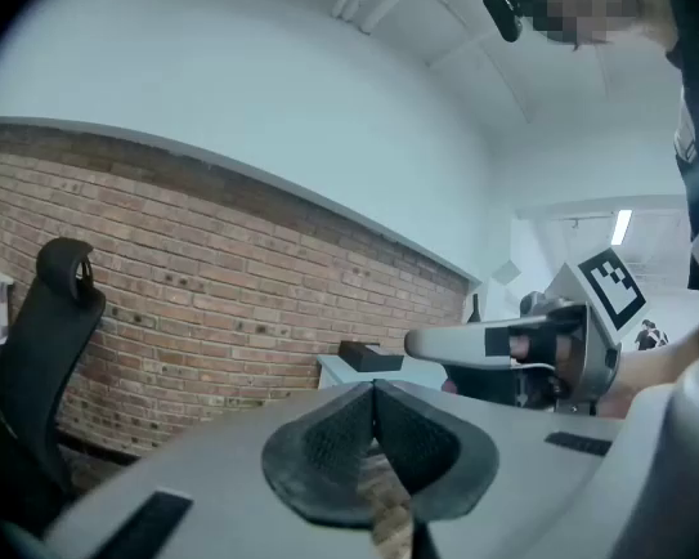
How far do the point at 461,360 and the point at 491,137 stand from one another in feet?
8.777

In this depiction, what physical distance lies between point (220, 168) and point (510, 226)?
1958 mm

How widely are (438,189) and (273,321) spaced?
46.95 inches

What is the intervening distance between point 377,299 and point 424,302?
0.399m

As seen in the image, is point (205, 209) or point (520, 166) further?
point (520, 166)

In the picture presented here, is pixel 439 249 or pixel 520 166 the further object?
pixel 520 166

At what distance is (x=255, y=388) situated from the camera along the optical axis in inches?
30.13

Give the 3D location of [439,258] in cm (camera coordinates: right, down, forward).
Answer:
(56.9, -13.9, 115.3)

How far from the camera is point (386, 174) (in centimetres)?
90.5

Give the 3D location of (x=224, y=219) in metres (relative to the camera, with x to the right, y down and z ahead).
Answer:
(-0.503, -0.239, 0.710)

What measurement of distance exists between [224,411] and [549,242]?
5132 mm

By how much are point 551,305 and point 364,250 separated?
0.942 m

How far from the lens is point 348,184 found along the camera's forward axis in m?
0.810

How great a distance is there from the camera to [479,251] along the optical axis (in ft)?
4.515

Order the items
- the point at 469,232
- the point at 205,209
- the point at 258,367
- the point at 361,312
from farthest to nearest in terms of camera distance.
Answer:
the point at 469,232, the point at 361,312, the point at 258,367, the point at 205,209

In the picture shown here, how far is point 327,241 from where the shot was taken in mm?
923

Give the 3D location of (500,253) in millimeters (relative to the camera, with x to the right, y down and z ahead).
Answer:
(1233, -228, 1329)

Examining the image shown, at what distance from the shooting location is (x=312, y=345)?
2.932 ft

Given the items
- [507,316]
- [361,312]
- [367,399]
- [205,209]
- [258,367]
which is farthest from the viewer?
[507,316]

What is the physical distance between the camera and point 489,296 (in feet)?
4.571

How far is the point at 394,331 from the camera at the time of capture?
1.137 meters

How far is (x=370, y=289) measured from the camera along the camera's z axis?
41.06 inches

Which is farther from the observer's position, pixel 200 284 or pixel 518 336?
pixel 200 284
